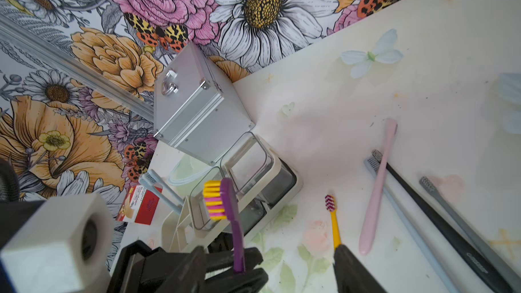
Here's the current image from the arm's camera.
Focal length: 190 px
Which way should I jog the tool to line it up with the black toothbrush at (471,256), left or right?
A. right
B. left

A

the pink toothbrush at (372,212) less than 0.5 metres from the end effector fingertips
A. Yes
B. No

A

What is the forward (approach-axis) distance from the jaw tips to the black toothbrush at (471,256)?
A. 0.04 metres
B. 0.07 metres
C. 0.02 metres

B

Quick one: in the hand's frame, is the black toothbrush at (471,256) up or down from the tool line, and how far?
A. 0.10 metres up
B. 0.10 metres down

B

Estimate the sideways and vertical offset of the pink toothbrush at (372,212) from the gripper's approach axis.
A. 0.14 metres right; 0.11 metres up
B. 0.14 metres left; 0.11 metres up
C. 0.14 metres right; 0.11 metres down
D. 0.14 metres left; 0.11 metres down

C

